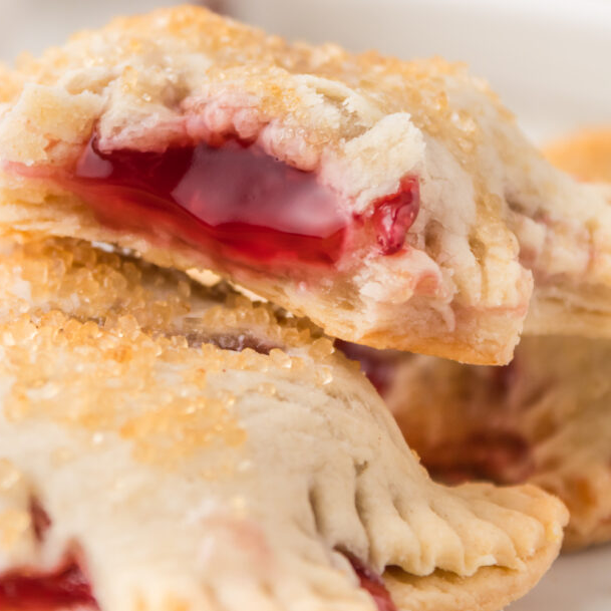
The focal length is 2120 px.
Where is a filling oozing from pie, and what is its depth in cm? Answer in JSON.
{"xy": [235, 203], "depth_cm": 25.5}
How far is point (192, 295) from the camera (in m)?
0.266
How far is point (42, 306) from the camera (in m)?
0.258
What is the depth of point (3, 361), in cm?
24.2
